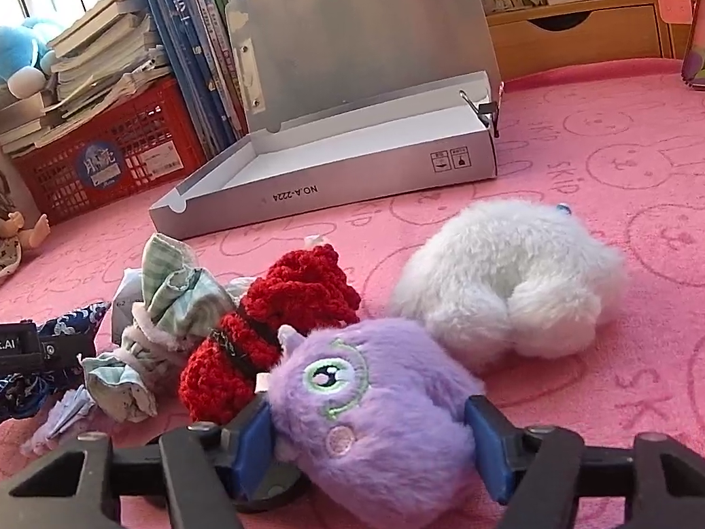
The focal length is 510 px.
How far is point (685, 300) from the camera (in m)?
0.18
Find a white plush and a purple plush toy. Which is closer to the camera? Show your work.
White plush: at (513, 279), depth ≈ 18.1 cm
Purple plush toy: at (370, 387), depth ≈ 12.4 cm
Depths: 12.4 < 18.1
Closer: purple plush toy
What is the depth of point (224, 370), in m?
0.18
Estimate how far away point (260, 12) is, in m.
0.56
